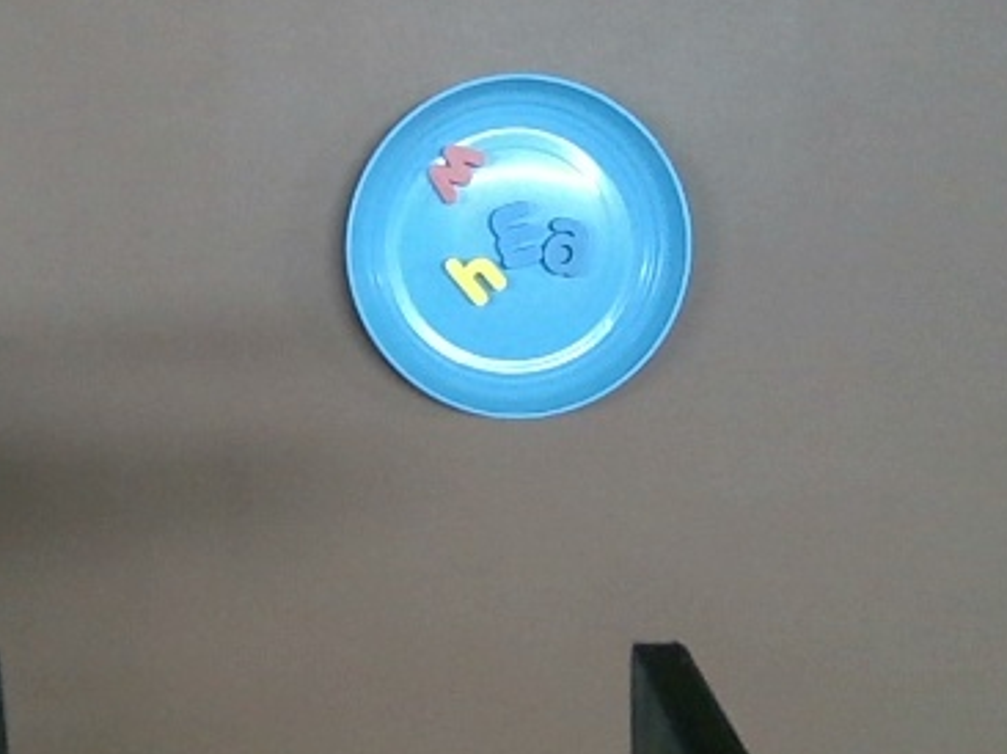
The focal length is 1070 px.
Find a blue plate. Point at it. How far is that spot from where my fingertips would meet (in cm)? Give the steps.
Where the fingertips would meet: at (321, 662), depth ≈ 16.4 cm
Blue plate: at (515, 216), depth ≈ 62.7 cm
Ahead = object depth − fingertip depth = 62.7 − 16.4 = 46.3 cm
Right of the fingertips ≈ 8.4 cm
Down from the fingertips ≈ -9.4 cm
Distance = √(ahead² + right² + down²) = √(46.3² + 8.4² + (-9.4)²) = 48.0 cm
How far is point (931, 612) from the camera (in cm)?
65.3
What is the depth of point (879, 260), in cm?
63.5
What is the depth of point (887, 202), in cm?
63.2
